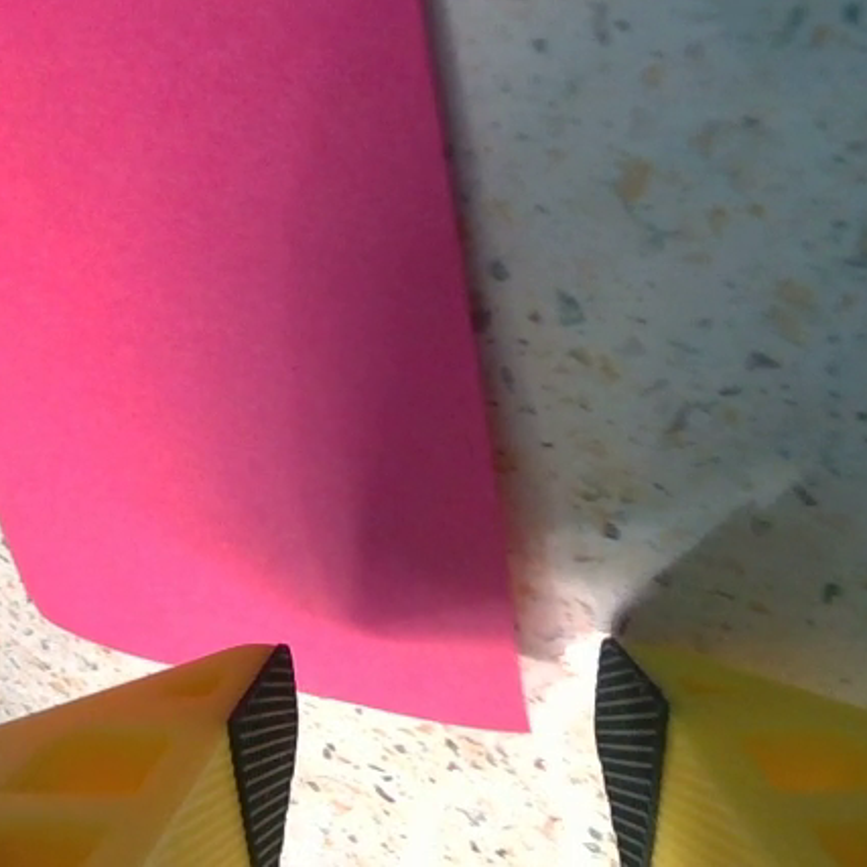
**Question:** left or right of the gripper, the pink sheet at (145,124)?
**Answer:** From the hand's current position, the pink sheet at (145,124) is to the left.

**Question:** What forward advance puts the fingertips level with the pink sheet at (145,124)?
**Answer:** The axial distance from the jaws to the pink sheet at (145,124) is 26mm.

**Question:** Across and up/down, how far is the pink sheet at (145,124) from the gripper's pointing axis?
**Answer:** The in-plane displacement from the gripper axis to the pink sheet at (145,124) amounts to 34mm to the left and 59mm up.

